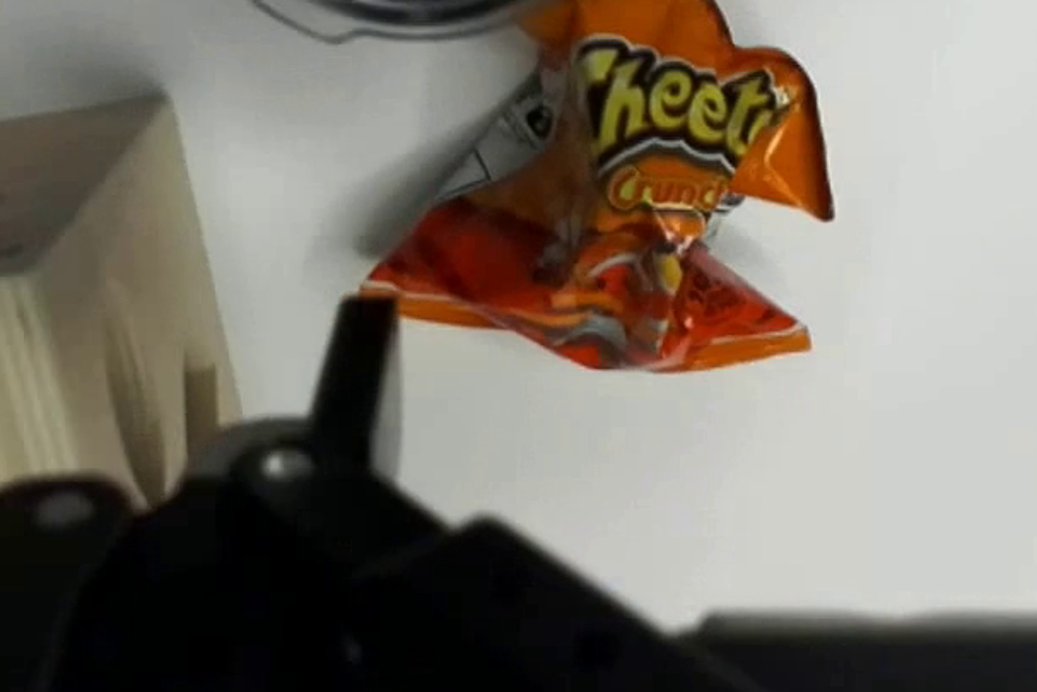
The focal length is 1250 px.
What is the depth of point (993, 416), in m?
0.39
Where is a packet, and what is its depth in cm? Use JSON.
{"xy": [660, 129], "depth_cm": 28.5}
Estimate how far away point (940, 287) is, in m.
0.38
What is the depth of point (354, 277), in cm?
35.4
